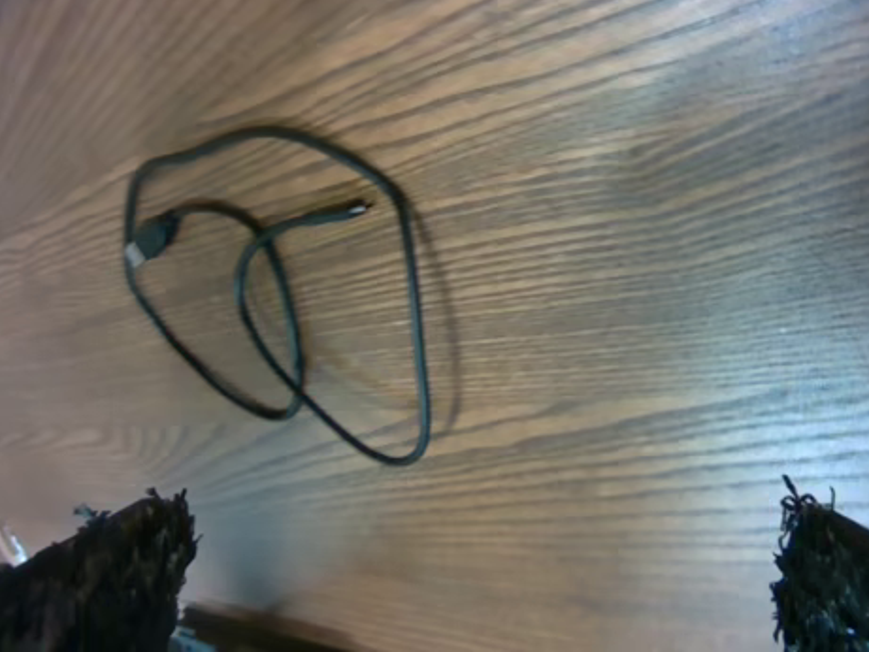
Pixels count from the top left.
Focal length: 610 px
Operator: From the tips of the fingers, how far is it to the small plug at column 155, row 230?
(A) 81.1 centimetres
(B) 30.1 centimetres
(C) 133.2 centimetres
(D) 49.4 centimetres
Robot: B
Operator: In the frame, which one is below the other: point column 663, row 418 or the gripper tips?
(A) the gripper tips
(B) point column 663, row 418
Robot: A
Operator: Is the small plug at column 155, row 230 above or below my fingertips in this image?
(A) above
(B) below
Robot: A
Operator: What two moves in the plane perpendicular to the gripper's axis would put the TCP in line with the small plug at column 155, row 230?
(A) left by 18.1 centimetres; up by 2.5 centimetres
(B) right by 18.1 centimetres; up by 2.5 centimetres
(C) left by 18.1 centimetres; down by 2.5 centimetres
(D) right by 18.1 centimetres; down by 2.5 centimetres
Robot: C
